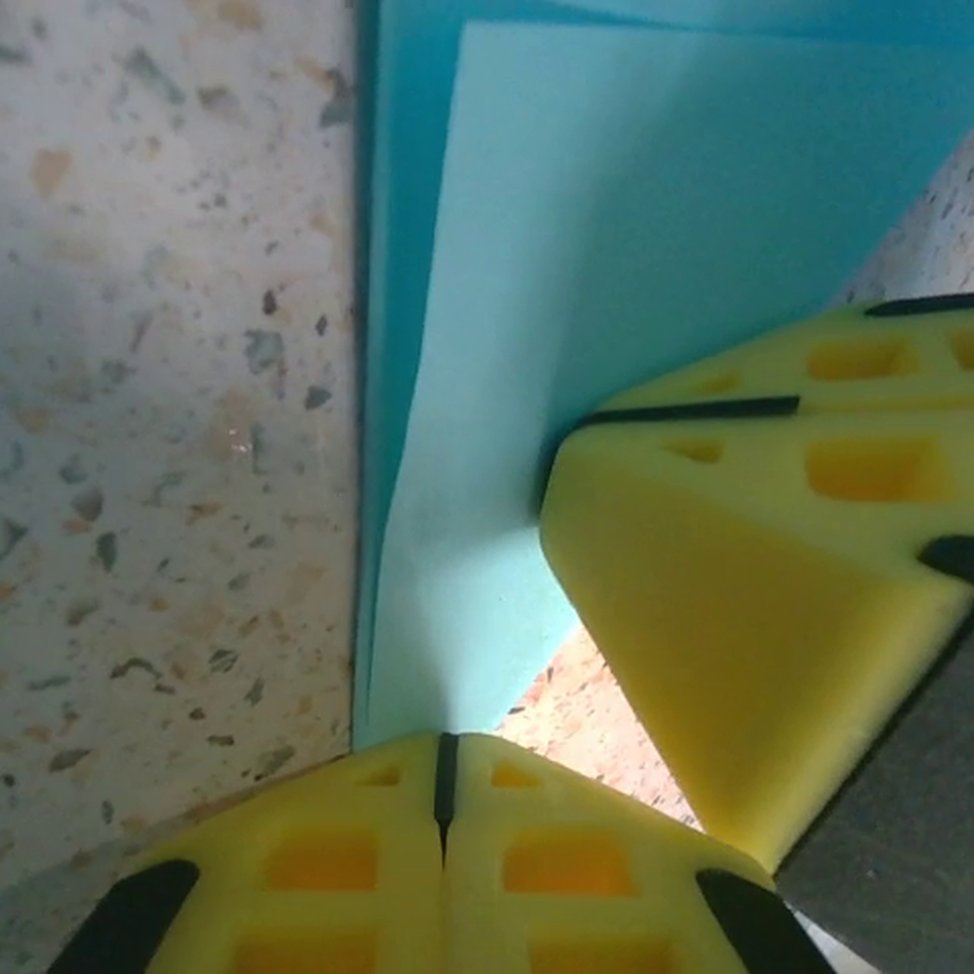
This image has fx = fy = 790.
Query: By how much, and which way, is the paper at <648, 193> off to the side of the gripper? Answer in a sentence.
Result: Lining my fingers up with the paper at <648, 193> takes a sideways move of 1.9 centimetres to the right.
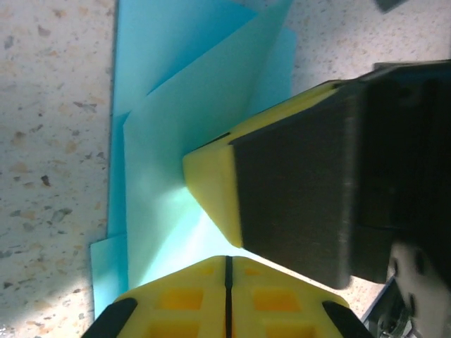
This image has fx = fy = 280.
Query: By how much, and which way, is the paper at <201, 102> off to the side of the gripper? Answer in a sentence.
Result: Lining my fingers up with the paper at <201, 102> takes a sideways move of 1.2 centimetres to the left.
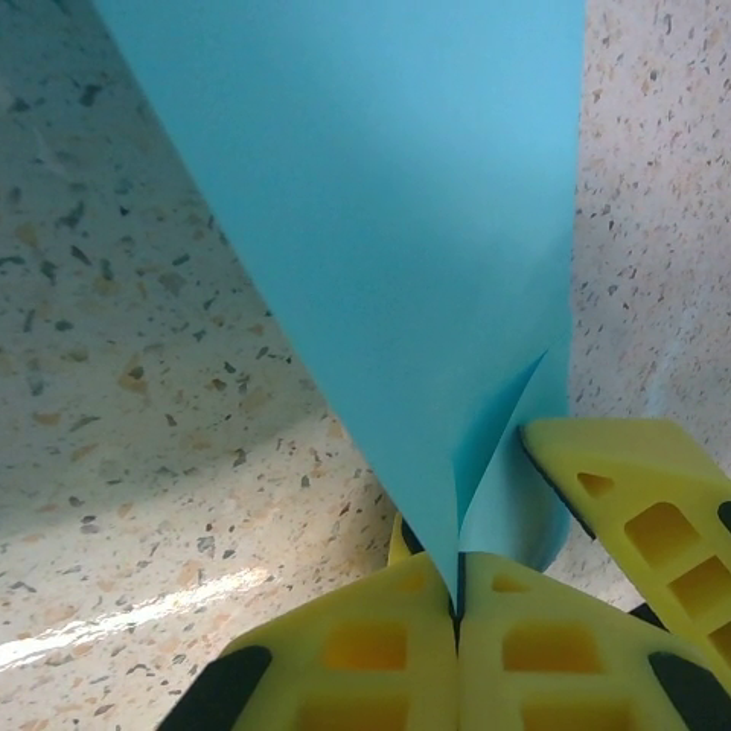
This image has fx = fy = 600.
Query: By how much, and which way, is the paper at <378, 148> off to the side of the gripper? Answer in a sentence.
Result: Lining my fingers up with the paper at <378, 148> takes a sideways move of 1.3 centimetres to the left.
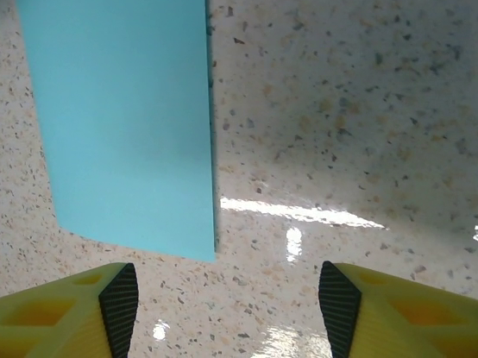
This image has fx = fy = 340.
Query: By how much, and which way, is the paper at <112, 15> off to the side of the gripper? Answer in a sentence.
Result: Lining my fingers up with the paper at <112, 15> takes a sideways move of 4.7 centimetres to the left.
